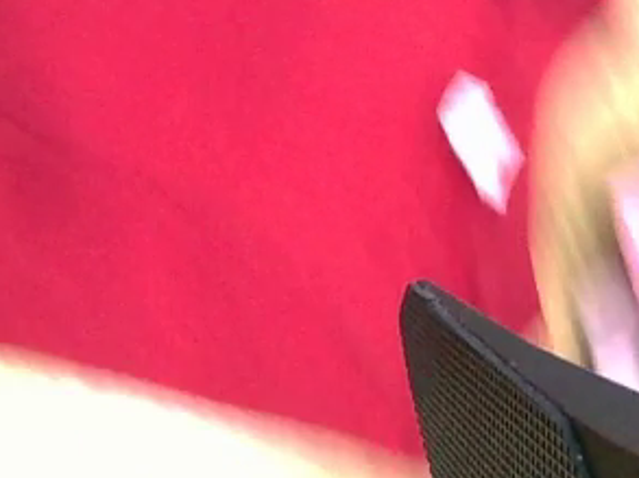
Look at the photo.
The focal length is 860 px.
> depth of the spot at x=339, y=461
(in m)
0.36 m
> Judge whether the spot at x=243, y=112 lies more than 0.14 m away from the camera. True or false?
true
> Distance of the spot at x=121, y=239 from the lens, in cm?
31 cm
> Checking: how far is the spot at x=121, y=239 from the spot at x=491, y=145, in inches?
6 in
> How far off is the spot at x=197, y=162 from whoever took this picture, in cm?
32 cm
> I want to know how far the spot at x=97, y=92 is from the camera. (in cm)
30 cm
